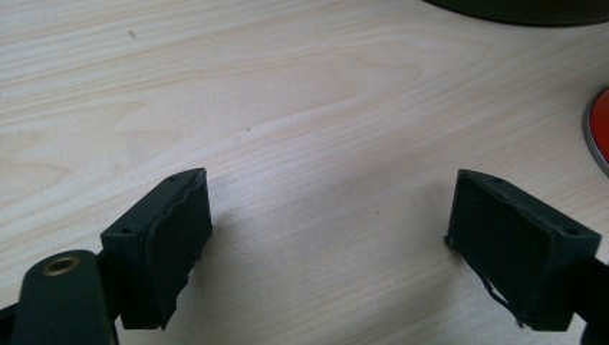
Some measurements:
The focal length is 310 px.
**Depth estimate for the point at (148, 82), please.**
145 mm.

**How far would I have to move to get from the point at (142, 148) to the point at (504, 49) in a straight line?**
176 mm.

**Please tell me the depth of the point at (154, 302) as seen from the camera.**
64 mm.

**Which is at less depth: the point at (404, 304) or the point at (310, 163)?**
The point at (404, 304).

**Which is further into the scene, the point at (504, 49) or the point at (142, 148)?**
The point at (504, 49).

